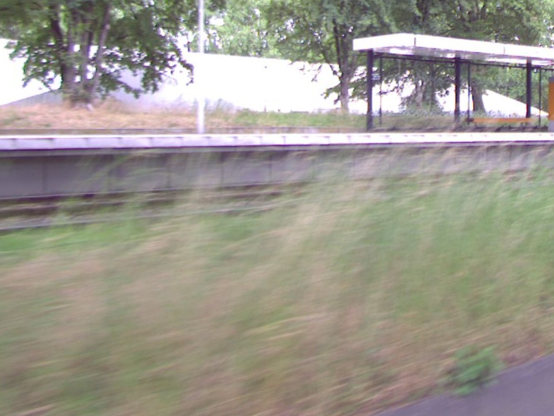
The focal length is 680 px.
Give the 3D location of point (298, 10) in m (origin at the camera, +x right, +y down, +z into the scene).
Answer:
(0.80, -7.04, 25.09)

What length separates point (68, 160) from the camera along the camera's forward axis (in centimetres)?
1423

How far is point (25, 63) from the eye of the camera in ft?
80.8

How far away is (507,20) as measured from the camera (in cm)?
3242

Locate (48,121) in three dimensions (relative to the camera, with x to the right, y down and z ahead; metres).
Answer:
(-5.06, -1.94, 16.57)

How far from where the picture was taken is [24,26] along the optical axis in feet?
85.0

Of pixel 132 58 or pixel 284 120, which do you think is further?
pixel 132 58

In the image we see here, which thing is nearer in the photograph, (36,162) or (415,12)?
(36,162)

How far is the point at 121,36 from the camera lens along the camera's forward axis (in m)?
22.7

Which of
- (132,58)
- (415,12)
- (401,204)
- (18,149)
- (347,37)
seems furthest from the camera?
(132,58)

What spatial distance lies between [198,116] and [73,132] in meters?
2.99

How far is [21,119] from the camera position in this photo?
649 inches

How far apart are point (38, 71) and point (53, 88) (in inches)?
43.1

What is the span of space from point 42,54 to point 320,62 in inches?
364

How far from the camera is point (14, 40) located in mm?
25028

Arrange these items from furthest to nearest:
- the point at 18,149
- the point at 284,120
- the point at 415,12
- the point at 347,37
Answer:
the point at 415,12 > the point at 347,37 > the point at 284,120 > the point at 18,149

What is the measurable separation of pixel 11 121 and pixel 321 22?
11.5 m

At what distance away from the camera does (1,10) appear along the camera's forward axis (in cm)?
2202

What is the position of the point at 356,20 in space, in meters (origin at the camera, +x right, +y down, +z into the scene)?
(2.60, -5.94, 22.07)

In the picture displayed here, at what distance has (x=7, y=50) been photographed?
24951 mm

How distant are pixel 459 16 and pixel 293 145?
18.1 metres

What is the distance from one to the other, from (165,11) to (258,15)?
10.9ft

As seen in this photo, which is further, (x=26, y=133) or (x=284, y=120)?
(x=284, y=120)
